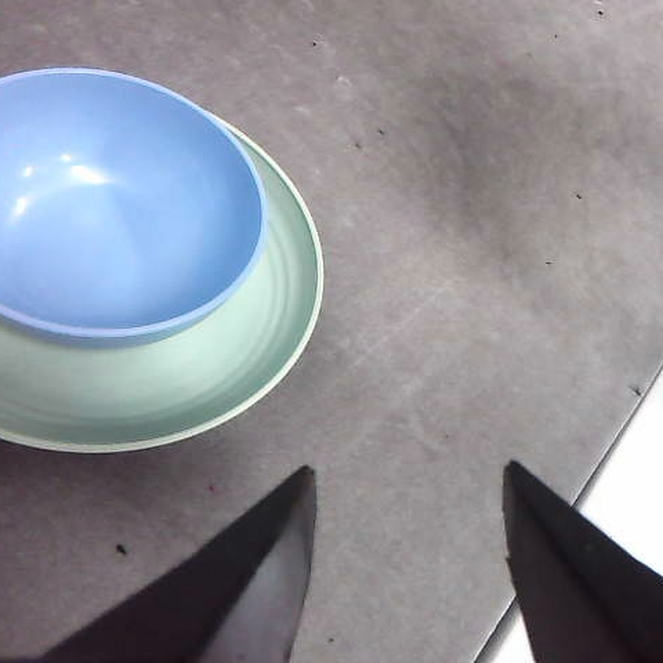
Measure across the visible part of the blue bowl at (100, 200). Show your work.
Real size ≈ 11.9 cm
Edge pixels: (113, 72), (113, 344)
Size in pixels = 344 − 72 = 272 px
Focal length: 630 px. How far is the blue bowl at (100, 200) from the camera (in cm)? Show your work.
Distance = focal length × real size / size in pixels = 630 × 11.9 / 272 = 27.6 cm
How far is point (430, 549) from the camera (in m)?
0.321
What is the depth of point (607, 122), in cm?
55.6
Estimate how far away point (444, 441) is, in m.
0.351
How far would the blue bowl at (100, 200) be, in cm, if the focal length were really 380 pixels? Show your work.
Distance = focal length × real size / size in pixels = 380 × 11.9 / 272 = 16.6 cm
